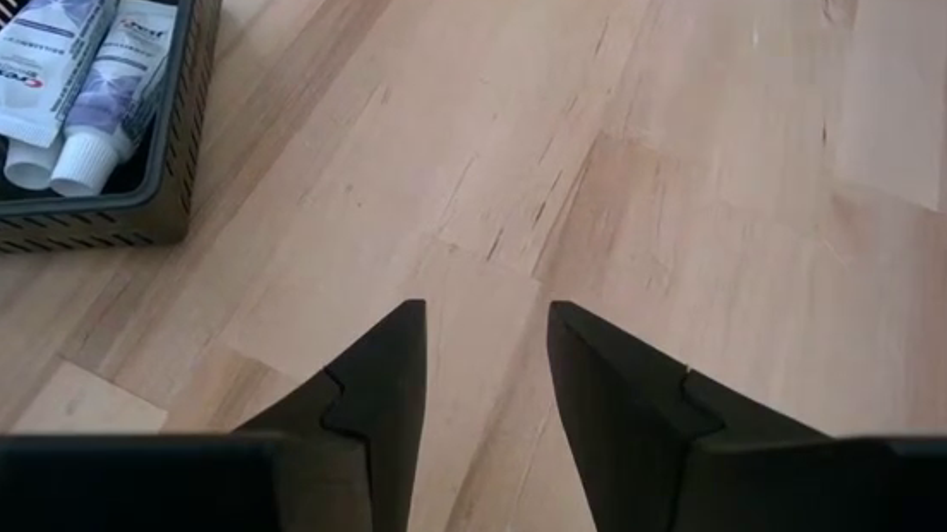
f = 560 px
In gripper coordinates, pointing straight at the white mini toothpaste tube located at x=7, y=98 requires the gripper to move up.
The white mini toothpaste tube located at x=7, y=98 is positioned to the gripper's left.
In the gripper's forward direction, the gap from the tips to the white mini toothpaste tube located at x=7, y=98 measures 9.4 centimetres.
